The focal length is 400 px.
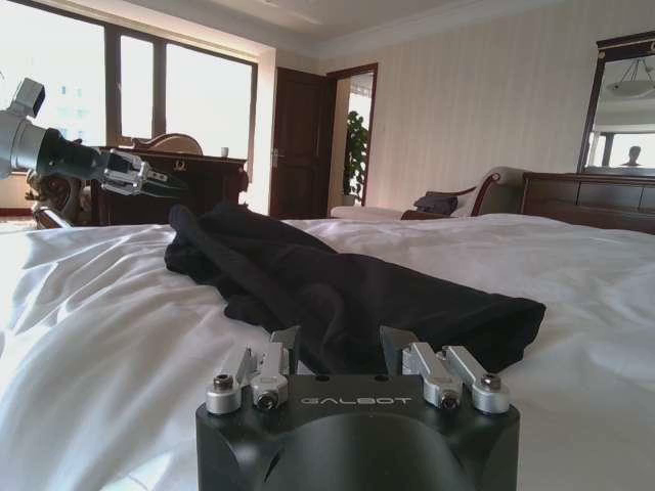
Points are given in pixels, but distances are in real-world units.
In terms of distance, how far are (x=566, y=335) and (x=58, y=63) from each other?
5.58m

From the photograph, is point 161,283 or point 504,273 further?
point 504,273

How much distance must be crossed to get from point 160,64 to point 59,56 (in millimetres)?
1089

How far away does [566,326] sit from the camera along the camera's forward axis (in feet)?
1.27

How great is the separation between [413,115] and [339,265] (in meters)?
4.28

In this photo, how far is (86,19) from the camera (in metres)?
4.49

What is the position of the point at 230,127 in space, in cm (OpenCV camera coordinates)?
(-130.3, -172.9, 564.0)

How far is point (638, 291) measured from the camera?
0.53 meters

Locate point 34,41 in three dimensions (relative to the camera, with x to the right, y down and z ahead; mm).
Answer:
(-3106, -2245, 4260)

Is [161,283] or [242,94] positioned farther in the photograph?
[242,94]

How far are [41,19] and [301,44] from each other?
2.88 metres

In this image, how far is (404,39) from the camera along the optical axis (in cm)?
435.0

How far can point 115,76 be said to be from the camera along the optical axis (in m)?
4.79

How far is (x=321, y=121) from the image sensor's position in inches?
213.93

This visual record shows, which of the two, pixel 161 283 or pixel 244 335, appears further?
pixel 161 283

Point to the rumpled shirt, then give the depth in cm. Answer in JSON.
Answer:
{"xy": [338, 287], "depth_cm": 39.4}

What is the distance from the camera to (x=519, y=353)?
12.10 inches

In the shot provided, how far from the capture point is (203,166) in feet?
10.93
